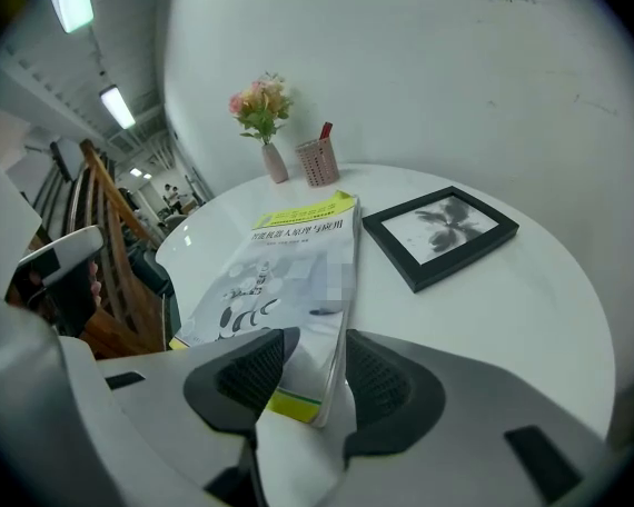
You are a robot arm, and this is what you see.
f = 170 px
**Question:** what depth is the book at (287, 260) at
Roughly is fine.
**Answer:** about 19 cm

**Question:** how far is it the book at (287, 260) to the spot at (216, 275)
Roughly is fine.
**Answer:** about 14 cm

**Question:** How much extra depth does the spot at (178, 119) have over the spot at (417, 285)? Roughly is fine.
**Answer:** about 118 cm

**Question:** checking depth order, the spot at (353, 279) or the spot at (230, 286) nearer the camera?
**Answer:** the spot at (353, 279)

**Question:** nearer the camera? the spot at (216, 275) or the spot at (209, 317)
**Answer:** the spot at (209, 317)

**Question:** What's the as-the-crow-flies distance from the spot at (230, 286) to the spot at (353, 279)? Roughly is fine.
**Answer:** about 15 cm

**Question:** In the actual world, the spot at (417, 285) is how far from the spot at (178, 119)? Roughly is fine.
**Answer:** about 263 cm

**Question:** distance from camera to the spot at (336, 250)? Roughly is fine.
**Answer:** about 18 cm

